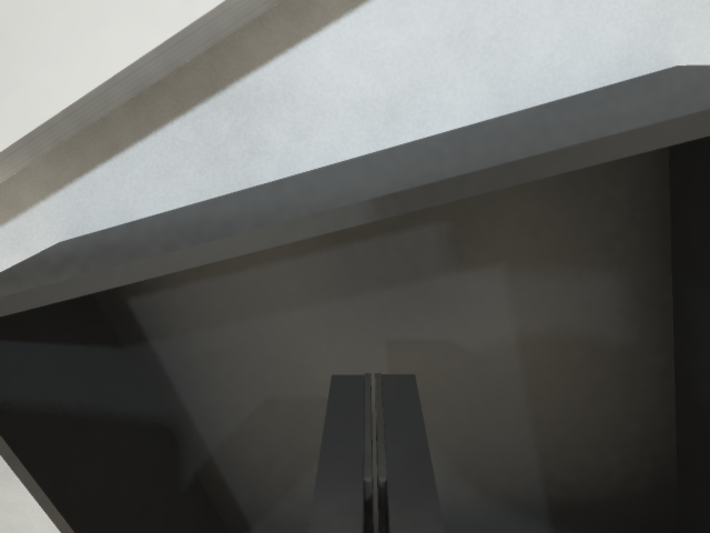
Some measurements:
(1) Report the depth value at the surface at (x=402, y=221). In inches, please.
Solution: The surface at (x=402, y=221) sits about 4.7 in away.
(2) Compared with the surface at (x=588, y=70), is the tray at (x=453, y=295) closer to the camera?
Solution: No
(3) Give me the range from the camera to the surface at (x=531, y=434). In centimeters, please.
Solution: Roughly 14.5 cm.
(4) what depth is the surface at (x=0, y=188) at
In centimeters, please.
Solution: It's about 12.9 cm away.
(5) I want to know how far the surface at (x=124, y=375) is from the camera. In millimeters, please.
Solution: Estimated at 142 mm.
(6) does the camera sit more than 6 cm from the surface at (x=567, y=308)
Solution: Yes
